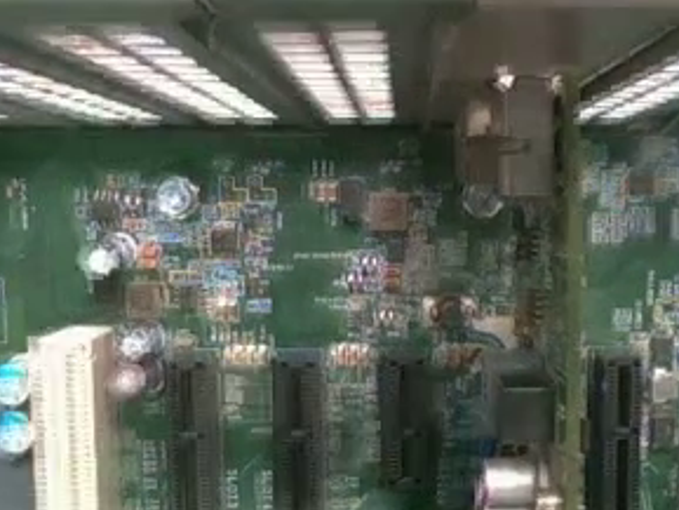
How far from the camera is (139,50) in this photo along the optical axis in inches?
3.73

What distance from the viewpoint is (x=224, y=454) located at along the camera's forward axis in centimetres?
18.3

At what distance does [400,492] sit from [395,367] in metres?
0.026

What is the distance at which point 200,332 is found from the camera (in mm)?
183

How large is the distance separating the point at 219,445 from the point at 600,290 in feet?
0.264

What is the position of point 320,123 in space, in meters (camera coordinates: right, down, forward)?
(-0.003, -0.024, 0.173)

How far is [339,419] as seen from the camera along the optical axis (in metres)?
0.182

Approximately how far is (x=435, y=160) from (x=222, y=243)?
0.044 meters

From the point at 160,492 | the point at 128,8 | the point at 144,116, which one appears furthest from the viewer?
the point at 160,492

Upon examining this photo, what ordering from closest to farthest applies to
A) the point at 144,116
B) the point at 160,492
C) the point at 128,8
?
the point at 128,8 → the point at 144,116 → the point at 160,492

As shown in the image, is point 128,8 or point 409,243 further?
point 409,243

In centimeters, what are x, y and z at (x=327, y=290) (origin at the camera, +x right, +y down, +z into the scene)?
(-0.2, 0.7, 18.1)

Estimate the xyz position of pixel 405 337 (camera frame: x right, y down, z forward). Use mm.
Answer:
(13, 16, 180)

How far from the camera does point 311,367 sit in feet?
0.592

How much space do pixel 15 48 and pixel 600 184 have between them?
116 millimetres

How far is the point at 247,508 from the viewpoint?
0.602ft

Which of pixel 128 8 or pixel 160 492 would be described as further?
pixel 160 492

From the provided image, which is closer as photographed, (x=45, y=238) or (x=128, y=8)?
(x=128, y=8)

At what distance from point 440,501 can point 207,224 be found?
0.233 feet

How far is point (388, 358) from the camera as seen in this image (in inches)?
6.93

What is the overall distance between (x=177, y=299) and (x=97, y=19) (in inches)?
4.20

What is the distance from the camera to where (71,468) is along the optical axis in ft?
0.573

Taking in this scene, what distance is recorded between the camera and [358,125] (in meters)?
0.179
